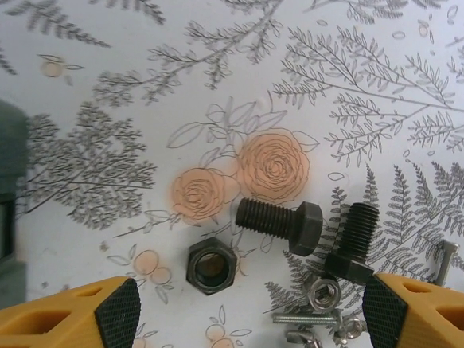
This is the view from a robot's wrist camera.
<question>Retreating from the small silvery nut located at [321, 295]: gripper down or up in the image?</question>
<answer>up</answer>
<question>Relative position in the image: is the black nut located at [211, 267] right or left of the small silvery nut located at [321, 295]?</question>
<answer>left</answer>
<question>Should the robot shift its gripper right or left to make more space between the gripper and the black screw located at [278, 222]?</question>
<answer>left</answer>
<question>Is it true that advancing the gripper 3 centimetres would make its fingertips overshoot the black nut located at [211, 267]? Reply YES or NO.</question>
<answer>NO</answer>
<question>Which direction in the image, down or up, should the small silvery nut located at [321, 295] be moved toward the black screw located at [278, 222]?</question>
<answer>up</answer>
